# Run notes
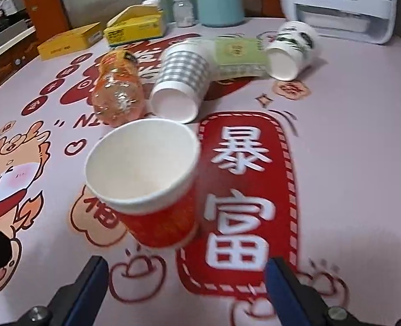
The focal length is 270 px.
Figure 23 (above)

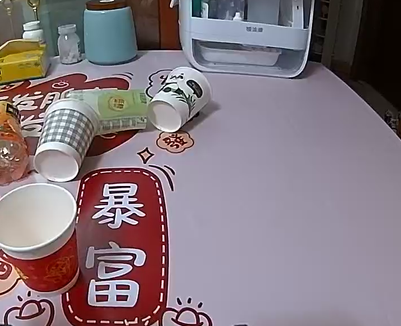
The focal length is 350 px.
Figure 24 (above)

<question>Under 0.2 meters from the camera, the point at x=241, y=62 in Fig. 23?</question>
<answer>No.</answer>
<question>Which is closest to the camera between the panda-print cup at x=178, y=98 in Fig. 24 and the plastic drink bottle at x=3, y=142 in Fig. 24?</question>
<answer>The plastic drink bottle.</answer>
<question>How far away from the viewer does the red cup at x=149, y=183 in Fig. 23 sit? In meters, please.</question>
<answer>0.179 meters.</answer>
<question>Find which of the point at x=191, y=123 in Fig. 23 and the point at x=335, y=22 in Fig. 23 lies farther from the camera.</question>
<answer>The point at x=335, y=22 in Fig. 23.</answer>
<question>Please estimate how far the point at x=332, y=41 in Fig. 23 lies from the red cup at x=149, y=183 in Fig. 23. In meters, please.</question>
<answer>0.522 meters.</answer>
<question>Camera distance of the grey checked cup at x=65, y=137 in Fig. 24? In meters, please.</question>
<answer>0.362 meters.</answer>
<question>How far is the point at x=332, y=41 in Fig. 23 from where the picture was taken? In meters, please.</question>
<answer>0.481 meters.</answer>
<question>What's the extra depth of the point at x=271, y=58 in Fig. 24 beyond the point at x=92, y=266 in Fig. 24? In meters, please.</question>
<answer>0.403 meters.</answer>
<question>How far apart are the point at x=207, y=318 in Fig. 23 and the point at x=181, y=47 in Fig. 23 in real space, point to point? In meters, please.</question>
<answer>0.285 meters.</answer>
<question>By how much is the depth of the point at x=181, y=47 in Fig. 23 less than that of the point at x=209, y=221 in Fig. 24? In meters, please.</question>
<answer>0.051 meters.</answer>
